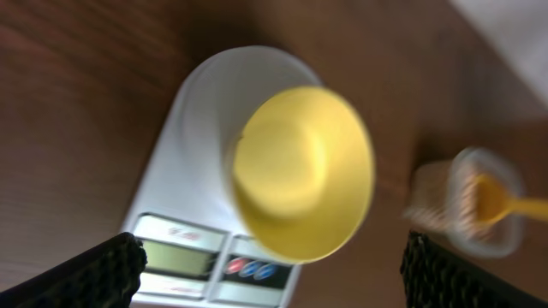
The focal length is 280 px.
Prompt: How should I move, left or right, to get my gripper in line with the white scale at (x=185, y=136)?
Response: left

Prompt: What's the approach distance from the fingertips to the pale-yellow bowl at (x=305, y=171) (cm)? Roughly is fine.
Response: 14 cm more.

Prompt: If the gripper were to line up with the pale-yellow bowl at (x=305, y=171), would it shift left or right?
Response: The pale-yellow bowl at (x=305, y=171)? right.

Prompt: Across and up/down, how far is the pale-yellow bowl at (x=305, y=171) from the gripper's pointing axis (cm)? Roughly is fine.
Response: Move the gripper 3 cm right and 4 cm down.

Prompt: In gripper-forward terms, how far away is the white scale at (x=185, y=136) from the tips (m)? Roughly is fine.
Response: 0.11 m forward.

